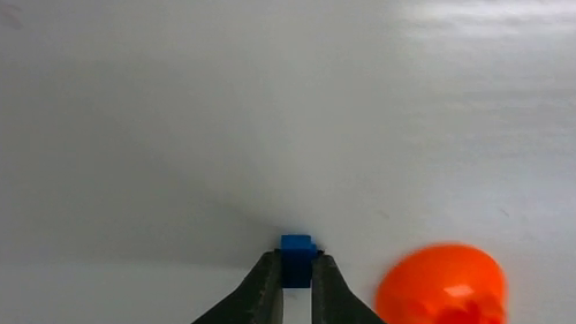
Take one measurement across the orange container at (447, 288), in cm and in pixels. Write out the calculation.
True size ≈ 4.4 cm
Edge pixels: (378, 288), (505, 288)
Size in the image = 505 - 378 = 127 px
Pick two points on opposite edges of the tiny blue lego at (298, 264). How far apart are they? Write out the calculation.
True size ≈ 1.7 cm
Edge pixels: (298, 235), (298, 287)
Size in the image = 287 - 235 = 52 px
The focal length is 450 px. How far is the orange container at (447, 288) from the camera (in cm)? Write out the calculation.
Distance from the camera = focal length × true size / size in the image = 450 × 4.4 / 127 = 15.6 cm
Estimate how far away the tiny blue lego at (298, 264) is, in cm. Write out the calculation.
Distance from the camera = focal length × true size / size in the image = 450 × 1.7 / 52 = 14.7 cm
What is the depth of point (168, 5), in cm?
11.5
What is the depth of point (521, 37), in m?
0.12
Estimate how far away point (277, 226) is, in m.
0.15
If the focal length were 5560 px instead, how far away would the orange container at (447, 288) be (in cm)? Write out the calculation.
Distance from the camera = focal length × true size / size in the image = 5560 × 4.4 / 127 = 192.6 cm
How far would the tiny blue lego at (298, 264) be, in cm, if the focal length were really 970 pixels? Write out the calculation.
Distance from the camera = focal length × true size / size in the image = 970 × 1.7 / 52 = 31.7 cm
